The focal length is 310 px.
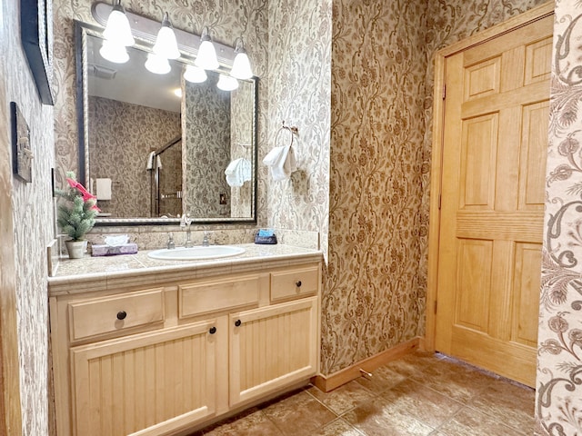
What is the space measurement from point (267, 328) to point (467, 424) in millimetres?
1110

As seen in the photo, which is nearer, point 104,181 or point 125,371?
point 125,371

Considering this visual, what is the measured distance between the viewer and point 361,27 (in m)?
1.90

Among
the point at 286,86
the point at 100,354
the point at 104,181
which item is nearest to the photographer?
the point at 100,354

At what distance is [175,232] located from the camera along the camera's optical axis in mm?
1908

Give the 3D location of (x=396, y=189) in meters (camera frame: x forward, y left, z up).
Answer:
(2.16, -0.74, 0.20)

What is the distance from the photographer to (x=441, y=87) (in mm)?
2205

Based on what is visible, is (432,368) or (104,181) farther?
(432,368)

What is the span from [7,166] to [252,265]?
1237 millimetres

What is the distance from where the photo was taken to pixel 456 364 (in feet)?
6.99

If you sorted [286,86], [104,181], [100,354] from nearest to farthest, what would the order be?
[100,354] → [104,181] → [286,86]

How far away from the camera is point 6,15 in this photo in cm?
42

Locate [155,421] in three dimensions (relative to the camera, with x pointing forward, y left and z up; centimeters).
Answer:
(131, 57, -85)

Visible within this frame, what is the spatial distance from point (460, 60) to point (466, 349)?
1963mm

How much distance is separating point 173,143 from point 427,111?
181 centimetres

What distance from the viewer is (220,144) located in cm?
209

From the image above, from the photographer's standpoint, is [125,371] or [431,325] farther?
[431,325]

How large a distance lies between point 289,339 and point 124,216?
1.15m

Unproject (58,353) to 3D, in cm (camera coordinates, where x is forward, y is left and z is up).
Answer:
(109, 82, -48)

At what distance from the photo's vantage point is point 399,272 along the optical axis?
2.23m

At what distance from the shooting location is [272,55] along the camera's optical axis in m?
2.21

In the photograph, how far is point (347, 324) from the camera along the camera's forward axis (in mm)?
1959

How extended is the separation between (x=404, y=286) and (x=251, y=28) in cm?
213
